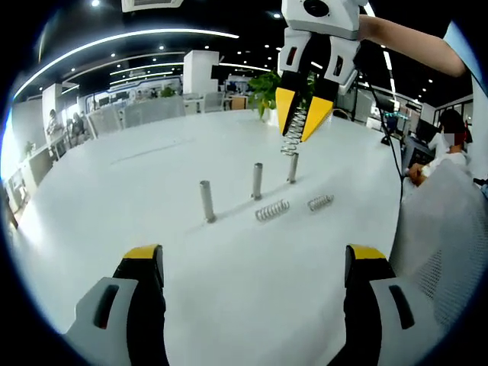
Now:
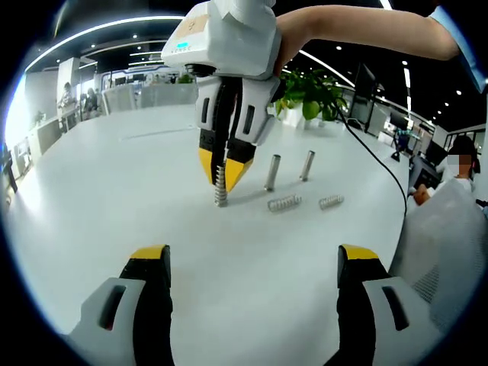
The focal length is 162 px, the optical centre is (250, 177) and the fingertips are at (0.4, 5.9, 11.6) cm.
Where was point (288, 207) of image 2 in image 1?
[276, 214]
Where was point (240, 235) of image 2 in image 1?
[231, 249]
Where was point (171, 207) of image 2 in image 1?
[165, 228]
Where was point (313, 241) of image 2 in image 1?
[305, 245]
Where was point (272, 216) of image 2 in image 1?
[261, 226]
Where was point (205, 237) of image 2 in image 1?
[199, 254]
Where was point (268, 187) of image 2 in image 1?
[255, 195]
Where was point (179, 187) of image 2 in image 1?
[170, 206]
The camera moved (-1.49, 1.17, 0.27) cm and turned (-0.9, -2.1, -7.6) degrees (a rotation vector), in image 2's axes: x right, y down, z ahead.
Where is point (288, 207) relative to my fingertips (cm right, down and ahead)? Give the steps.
Match in image 1: (276, 214)
Lens distortion: too large to triangulate
Depth by eye: about 22.4 cm
Right of the camera: about 5.5 cm
Down from the camera: about 4.3 cm
From the fingertips = (right, down, depth) - fingertips = (5.5, 4.3, 22.4) - (0.4, 5.9, 11.6) = (5.1, -1.6, 10.8) cm
Between the fingers? no
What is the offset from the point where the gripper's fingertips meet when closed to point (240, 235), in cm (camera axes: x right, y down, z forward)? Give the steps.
Match in image 1: (231, 249)
Lens distortion: too large to triangulate
Depth by eye: about 17.2 cm
Right of the camera: about -1.1 cm
Down from the camera: about 6.4 cm
From the fingertips = (right, down, depth) - fingertips = (-1.1, 6.4, 17.2) - (0.4, 5.9, 11.6) = (-1.5, 0.5, 5.6) cm
Between the fingers? no
